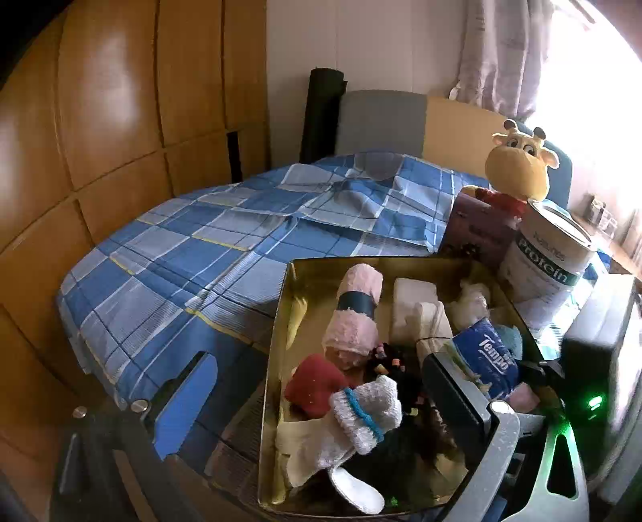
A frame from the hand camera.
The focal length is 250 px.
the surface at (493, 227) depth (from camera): 28 centimetres
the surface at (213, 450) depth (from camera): 17 centimetres
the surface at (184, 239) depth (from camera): 47 centimetres
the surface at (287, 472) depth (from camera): 14 centimetres
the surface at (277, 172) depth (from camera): 74 centimetres
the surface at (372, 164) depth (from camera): 73 centimetres
